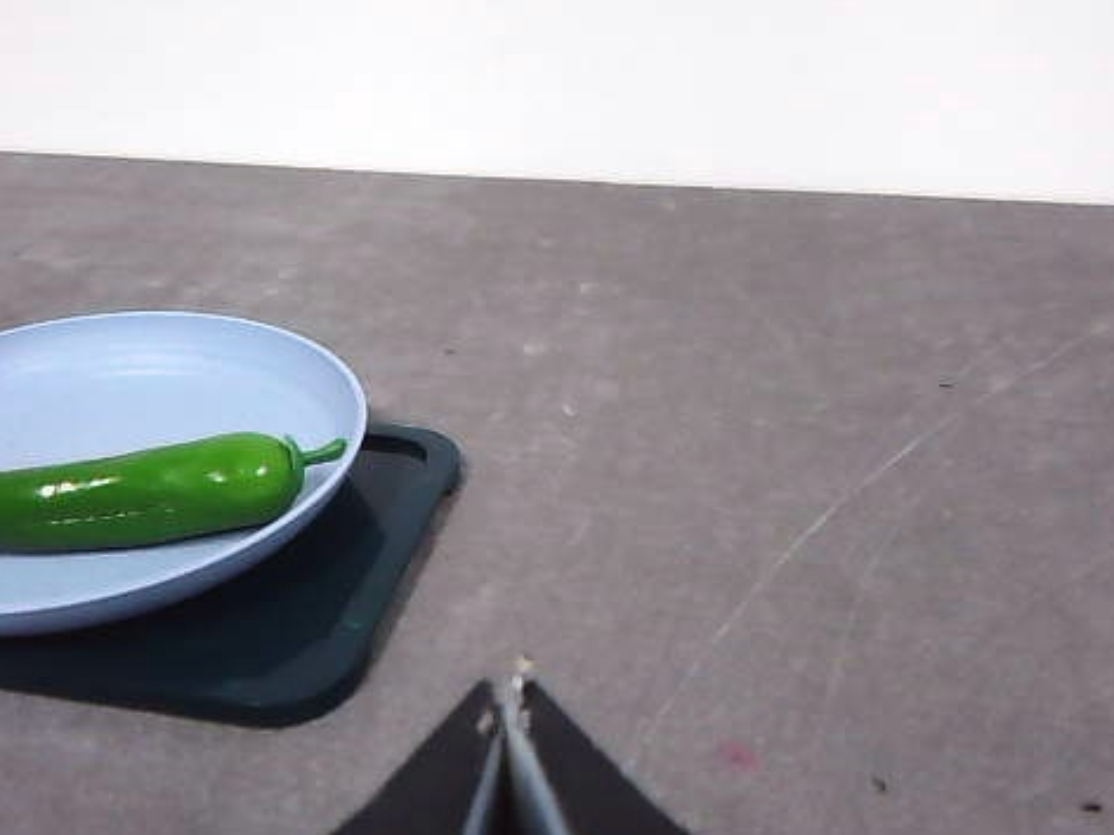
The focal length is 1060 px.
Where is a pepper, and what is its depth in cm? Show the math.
Pixel: (88, 491)
Opposite edges: (91, 460), (99, 551)
Apparent span = √((99 - 91)² + (551 - 460)²) = 91 px
Actual span ≈ 3.0 cm
Distance = focal length · actual span / apparent span = 1060 · 3.0 / 91 = 34.9 cm
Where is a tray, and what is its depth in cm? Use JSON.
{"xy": [324, 626], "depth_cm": 33.0}
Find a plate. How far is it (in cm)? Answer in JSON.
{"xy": [88, 366], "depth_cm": 45.1}
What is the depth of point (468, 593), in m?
0.351
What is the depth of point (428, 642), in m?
0.330
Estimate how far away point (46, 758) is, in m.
0.289
